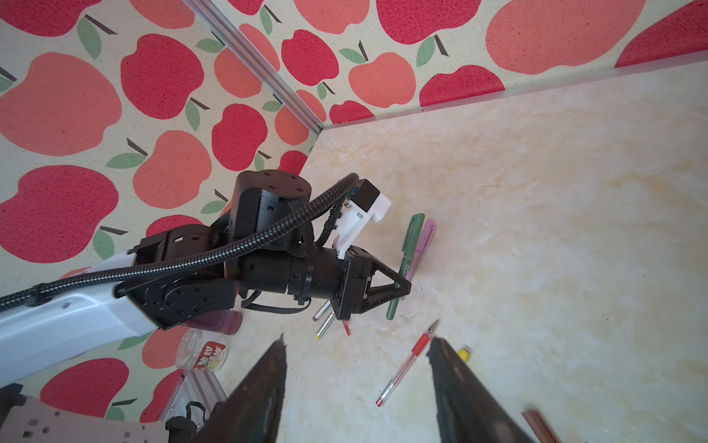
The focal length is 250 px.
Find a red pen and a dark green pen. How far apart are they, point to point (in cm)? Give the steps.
Red pen: pixel (421, 343), depth ≈ 34.5 cm
Dark green pen: pixel (416, 220), depth ≈ 33.6 cm
Difference across the image ≈ 16.1 cm
Depth difference = 34.5 - 33.6 = 0.9 cm
Total distance = sqrt(difference across the image^2 + depth difference^2) = sqrt(16.1^2 + 0.9^2) = 16.1 cm
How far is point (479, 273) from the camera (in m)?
0.348
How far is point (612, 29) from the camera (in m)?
0.351
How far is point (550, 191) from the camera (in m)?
0.341
